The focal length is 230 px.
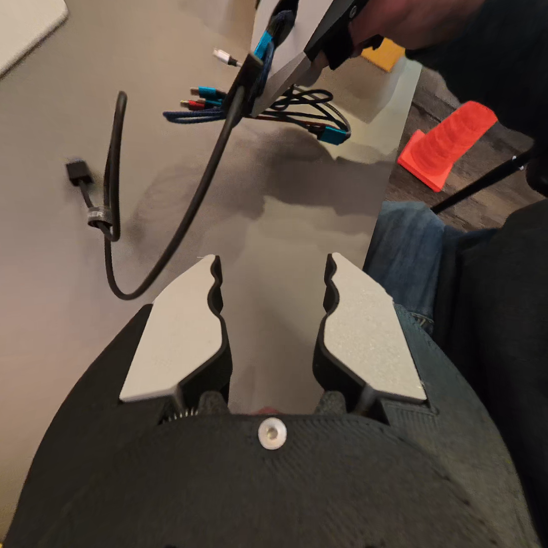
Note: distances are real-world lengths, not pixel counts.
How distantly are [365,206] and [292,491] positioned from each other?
288 mm

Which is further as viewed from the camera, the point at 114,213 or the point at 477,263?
the point at 477,263

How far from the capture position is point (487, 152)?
1.518 m

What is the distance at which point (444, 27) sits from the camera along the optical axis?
19.2 cm

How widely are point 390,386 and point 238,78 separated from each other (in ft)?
0.655

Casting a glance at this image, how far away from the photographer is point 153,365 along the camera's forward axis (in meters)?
0.067

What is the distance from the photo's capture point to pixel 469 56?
0.210 metres

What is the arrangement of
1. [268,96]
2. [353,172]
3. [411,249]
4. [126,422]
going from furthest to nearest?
[411,249] > [353,172] > [268,96] > [126,422]

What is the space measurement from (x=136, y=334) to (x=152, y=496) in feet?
0.156

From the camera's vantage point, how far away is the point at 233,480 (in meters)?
0.043

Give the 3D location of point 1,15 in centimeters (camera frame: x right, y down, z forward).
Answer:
(-27.8, -26.4, 23.5)

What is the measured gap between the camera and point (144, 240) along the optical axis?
0.699 ft

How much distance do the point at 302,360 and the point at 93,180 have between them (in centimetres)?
25.9

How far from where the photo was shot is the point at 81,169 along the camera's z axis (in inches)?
8.07

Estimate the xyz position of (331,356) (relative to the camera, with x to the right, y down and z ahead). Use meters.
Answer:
(0.017, 0.025, 0.069)

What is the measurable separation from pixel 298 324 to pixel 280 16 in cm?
25.6

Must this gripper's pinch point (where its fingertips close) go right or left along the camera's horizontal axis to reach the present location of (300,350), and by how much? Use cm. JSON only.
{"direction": "right", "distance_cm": 2.5}

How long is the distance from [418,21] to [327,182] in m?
0.140

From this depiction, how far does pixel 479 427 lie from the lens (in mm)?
53

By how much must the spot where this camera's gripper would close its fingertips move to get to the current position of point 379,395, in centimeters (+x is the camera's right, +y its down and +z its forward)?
(2.7, 4.2, -8.3)

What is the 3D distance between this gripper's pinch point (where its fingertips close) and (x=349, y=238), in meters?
0.151

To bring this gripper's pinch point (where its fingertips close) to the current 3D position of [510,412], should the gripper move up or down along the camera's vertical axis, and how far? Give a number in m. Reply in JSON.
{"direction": "down", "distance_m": 0.112}

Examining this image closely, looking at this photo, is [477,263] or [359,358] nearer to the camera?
[359,358]

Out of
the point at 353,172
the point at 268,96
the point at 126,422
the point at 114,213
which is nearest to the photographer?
the point at 126,422

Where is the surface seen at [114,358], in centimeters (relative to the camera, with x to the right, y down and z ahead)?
(-4.8, 2.5, 6.9)

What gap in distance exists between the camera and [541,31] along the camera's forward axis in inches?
7.35

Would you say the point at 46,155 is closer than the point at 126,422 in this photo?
No
